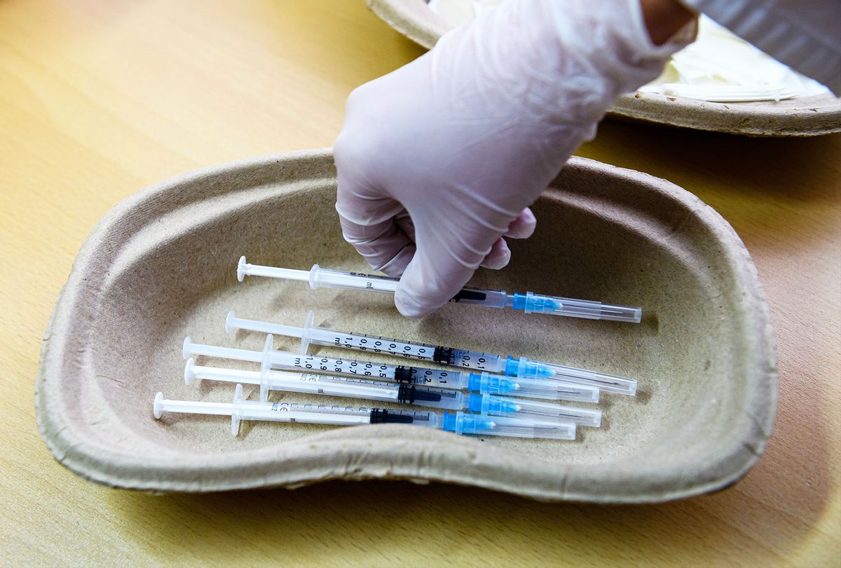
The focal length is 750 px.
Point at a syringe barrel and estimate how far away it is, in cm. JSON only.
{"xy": [373, 370], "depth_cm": 27.7}
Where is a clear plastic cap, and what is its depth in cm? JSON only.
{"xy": [576, 307], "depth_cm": 28.2}
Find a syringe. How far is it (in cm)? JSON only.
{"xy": [364, 418], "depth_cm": 26.6}
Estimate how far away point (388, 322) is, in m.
0.295
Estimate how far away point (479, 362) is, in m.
0.280
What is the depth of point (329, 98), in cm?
35.5
